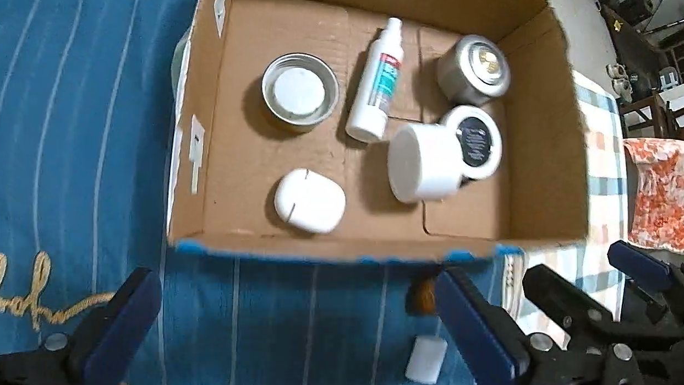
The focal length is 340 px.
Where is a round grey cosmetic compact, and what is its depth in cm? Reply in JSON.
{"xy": [472, 71], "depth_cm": 27.5}
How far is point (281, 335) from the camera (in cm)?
27.1
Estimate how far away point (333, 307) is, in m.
0.282
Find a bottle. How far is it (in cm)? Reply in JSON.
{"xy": [368, 118], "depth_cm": 28.1}
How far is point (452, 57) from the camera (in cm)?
28.7
